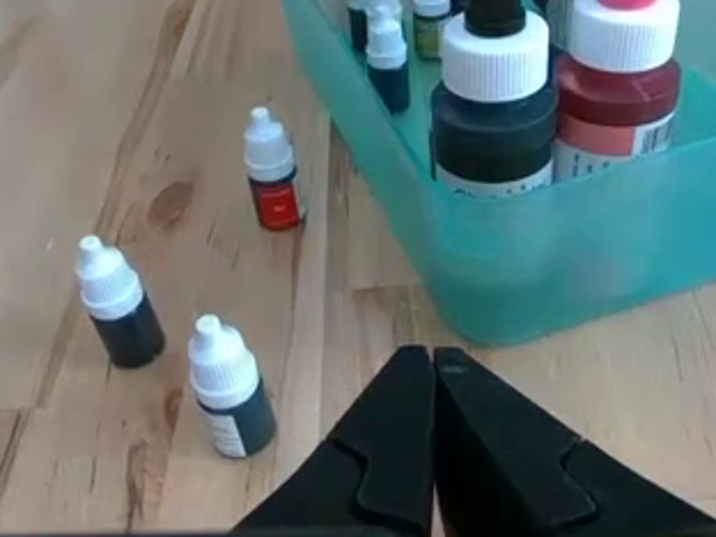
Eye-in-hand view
### Suppose the picture is spun 180°: on which side of the red bottle at [616, 65] does the white cap at [223, 361] land, right or left?
right

### In top-left-origin pixel coordinates, would checking whether the y of the white cap at [223, 361] exceeds the y of the red bottle at [616, 65] return true?
yes

### In the camera view, does sliding the white cap at [223, 361] away from the red bottle at [616, 65] mean moving it right or left?
left

